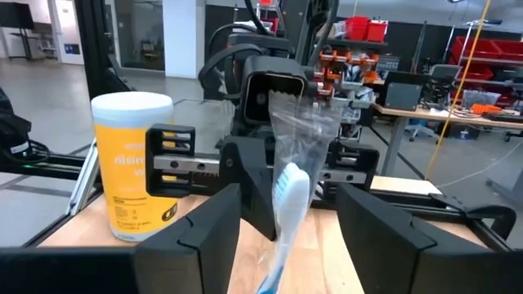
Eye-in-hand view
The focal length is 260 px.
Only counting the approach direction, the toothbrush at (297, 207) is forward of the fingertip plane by 0.008 meters.
